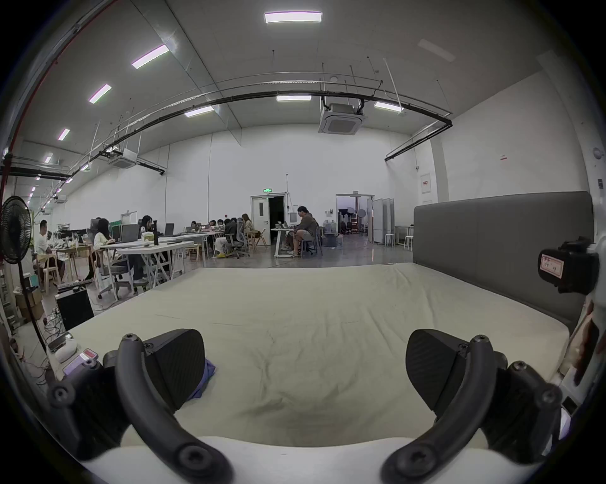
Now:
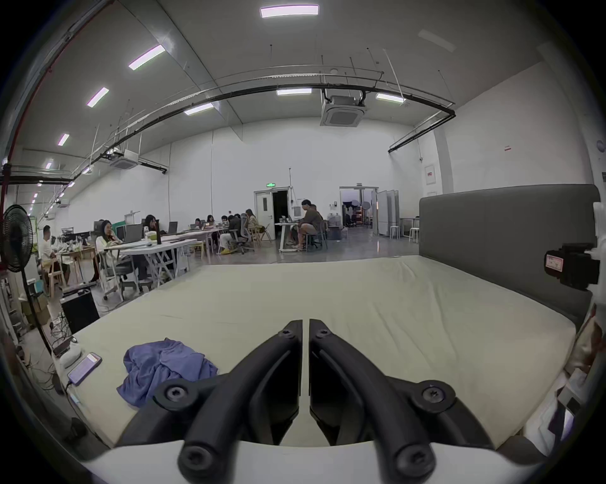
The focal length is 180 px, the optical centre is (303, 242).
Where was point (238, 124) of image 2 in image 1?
[237, 128]
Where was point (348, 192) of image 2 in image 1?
[344, 199]
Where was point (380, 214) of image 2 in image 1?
[375, 222]
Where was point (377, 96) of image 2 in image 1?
[375, 105]
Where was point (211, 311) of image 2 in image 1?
[208, 313]
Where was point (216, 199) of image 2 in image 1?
[212, 203]
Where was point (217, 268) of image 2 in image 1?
[213, 271]
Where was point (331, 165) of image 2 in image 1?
[328, 172]
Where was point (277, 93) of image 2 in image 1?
[277, 98]
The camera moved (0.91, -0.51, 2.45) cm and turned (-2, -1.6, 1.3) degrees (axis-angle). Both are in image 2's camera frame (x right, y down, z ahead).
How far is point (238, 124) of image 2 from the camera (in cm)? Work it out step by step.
Match in image 1: (237, 128)
Lens distortion: too large to triangulate
Depth ≈ 599.5 cm
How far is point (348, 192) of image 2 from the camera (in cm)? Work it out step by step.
Match in image 1: (344, 199)
Lens distortion: small
With the camera's turn undone = (344, 199) rotated by (2, 1.6, -1.3) degrees = (349, 191)
Shift in x = 349 − 348 = 1 px, too small to triangulate
Depth ≈ 774.9 cm
